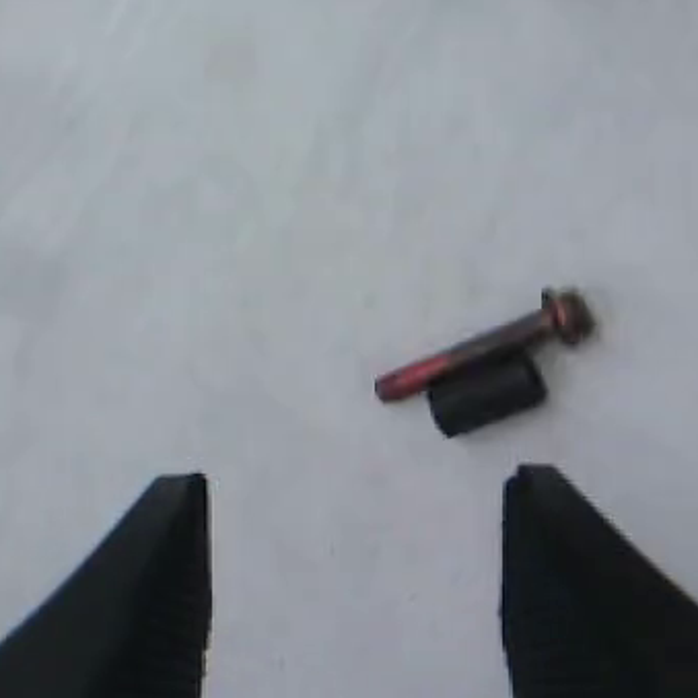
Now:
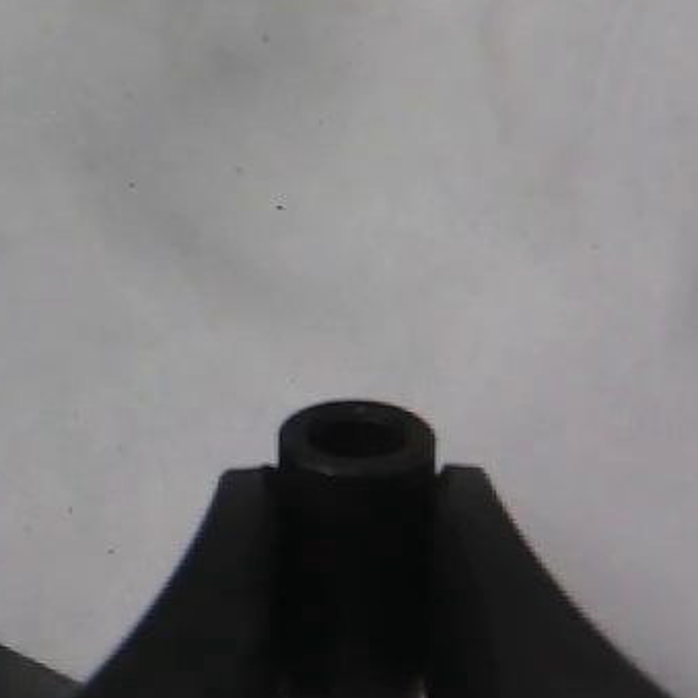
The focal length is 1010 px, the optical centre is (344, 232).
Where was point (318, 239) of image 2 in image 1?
out of view
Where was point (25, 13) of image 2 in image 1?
[112, 512]
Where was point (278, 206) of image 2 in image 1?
out of view
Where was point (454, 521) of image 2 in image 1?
on the gripper
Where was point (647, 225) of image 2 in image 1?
out of view
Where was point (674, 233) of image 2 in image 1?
out of view
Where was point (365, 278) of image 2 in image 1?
out of view
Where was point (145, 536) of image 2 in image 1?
out of view
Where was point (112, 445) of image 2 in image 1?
out of view
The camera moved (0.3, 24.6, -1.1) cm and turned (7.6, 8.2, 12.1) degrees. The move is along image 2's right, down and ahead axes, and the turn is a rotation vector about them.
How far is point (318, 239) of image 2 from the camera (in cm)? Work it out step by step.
Match in image 1: out of view, so can't triangulate
Depth ≈ 32.1 cm
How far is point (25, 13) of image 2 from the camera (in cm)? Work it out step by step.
Match in image 1: (112, 512)
Lens distortion: small
With the camera's turn undone = (112, 512) rotated by (-7.6, -8.2, -12.1) degrees = (24, 741)
Disparity in y = 741 - 13 = 728 px
Pixels from centre = 741 - 232 = 509 px
Depth = (focal length × move down - pixels from centre × move ahead) / disparity = (1010 × 24.6 - 509 × (-1.1)) / 728 = (24846 - (-559.9)) / 728 = 25405.9 / 728 = 34.9 cm
